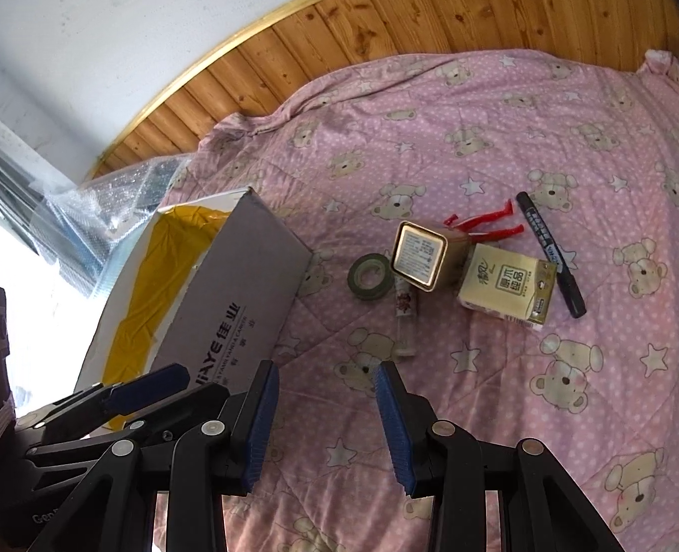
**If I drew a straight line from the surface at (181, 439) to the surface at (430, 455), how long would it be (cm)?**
Looks like 6.8 cm.

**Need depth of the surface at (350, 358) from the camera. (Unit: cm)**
27.7 cm, roughly.

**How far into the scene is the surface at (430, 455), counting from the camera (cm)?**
The surface at (430, 455) sits about 7.0 cm away.

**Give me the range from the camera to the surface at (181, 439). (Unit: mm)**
The surface at (181, 439) sits about 67 mm away.

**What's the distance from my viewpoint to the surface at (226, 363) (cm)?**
Its depth is about 26.8 cm.

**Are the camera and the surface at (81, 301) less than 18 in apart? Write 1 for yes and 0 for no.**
0

